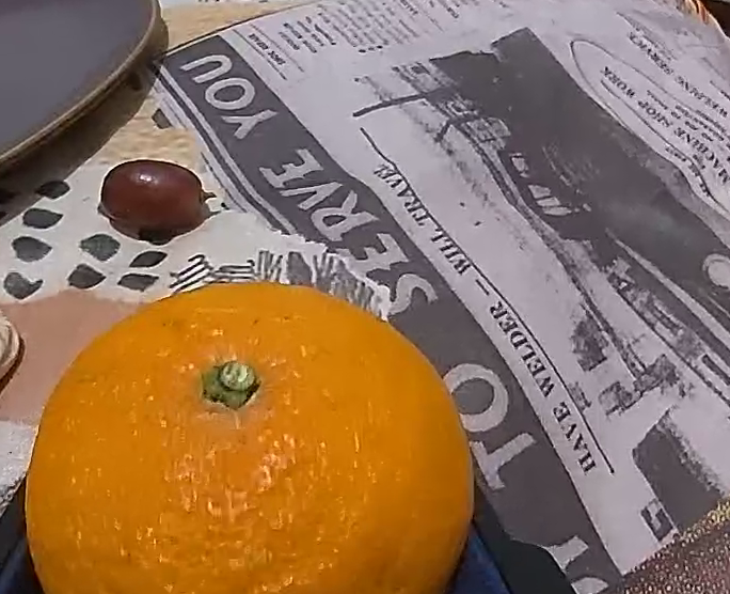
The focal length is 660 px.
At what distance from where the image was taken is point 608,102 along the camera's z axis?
22.8 cm

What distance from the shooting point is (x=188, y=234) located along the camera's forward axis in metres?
0.17

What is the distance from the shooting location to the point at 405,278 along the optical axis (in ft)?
0.51

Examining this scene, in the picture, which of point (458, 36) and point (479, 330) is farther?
point (458, 36)

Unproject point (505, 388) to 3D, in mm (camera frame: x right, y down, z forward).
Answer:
(32, 20, 144)

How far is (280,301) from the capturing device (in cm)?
9.5

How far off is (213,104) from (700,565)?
188mm

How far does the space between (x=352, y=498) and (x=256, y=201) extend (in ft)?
0.37

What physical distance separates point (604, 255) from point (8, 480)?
165 mm

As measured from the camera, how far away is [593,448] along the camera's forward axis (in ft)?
0.48

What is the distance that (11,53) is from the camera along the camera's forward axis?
0.740 ft

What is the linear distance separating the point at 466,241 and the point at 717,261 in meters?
0.09

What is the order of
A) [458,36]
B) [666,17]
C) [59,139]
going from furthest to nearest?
1. [666,17]
2. [458,36]
3. [59,139]

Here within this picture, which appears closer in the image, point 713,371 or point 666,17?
point 713,371

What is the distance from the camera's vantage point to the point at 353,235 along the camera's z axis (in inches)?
6.44

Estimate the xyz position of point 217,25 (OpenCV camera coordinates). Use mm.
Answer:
(-52, -103, 231)

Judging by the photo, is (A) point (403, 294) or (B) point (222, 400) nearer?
(B) point (222, 400)

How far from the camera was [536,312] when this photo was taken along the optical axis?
162mm

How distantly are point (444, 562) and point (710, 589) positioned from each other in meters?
0.09

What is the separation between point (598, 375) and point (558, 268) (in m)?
0.03

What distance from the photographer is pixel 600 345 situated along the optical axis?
6.45 inches

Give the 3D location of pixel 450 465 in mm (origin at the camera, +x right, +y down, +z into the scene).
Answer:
(12, 22, 86)

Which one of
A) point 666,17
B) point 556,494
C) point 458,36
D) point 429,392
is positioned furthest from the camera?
point 666,17
